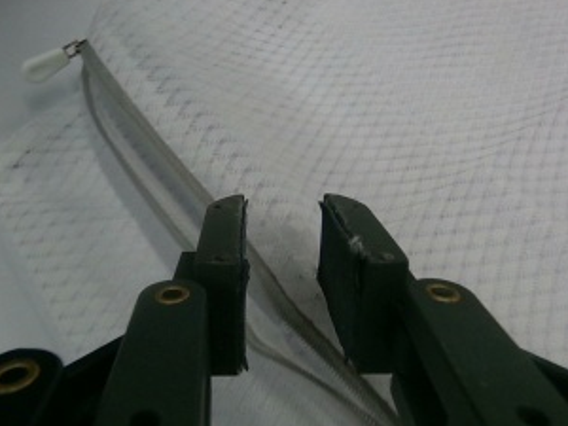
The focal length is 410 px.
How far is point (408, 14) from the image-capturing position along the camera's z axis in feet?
0.688

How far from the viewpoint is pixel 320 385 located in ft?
0.359

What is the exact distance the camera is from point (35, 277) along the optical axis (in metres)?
0.144

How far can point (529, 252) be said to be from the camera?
15.1cm

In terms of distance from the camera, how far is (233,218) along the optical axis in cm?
9.0

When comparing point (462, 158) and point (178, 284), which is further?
point (462, 158)

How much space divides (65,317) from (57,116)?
0.292 feet

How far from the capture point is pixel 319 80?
0.187 metres

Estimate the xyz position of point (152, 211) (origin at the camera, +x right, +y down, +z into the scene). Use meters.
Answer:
(-0.050, -0.001, 0.154)

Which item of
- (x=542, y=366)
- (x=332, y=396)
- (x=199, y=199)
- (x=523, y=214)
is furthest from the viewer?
(x=523, y=214)

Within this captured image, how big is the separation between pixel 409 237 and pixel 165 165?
90mm

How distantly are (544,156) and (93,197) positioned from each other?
0.594ft

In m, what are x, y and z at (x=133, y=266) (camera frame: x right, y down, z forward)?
(-0.055, 0.019, 0.146)

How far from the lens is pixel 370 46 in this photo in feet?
0.653

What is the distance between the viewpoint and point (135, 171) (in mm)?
152

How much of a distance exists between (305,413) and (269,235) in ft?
0.191

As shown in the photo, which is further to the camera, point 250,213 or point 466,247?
point 466,247

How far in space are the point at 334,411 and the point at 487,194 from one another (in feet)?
0.335

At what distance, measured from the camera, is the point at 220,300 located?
0.245 ft

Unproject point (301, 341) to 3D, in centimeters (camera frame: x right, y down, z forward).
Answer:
(0.4, 3.2, 10.2)

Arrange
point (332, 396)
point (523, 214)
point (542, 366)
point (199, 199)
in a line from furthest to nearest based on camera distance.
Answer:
1. point (523, 214)
2. point (199, 199)
3. point (332, 396)
4. point (542, 366)

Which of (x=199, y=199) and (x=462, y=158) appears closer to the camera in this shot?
(x=199, y=199)

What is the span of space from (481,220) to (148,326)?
0.134 metres
